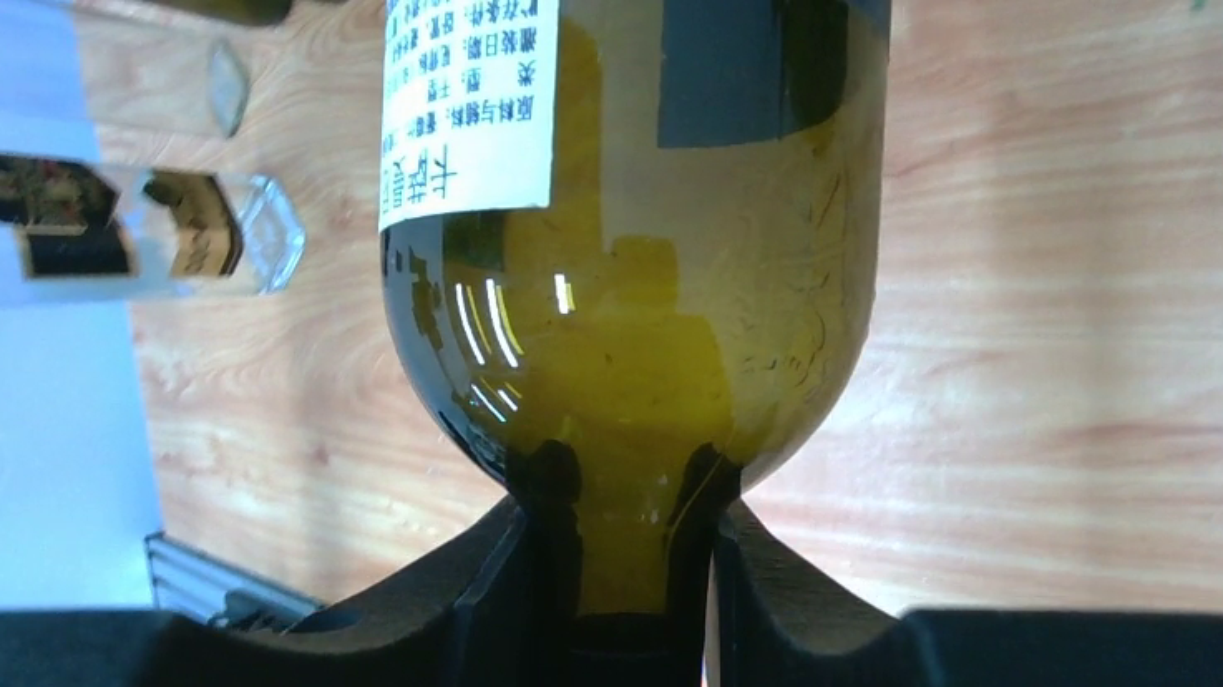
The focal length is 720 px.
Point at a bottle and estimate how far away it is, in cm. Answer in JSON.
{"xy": [80, 231], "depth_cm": 37.3}
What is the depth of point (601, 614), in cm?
10.3
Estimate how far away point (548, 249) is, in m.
0.080
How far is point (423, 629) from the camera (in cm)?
6.8
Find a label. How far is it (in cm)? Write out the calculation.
Position in the image: (186, 191)
Opposite edges: (179, 173), (214, 276)
Apparent size = sqrt((214 - 179)^2 + (276 - 173)^2) = 109 px
Actual size: about 6.3 cm
Distance from the camera = focal length * actual size / apparent size = 720 * 6.3 / 109 = 41.6 cm
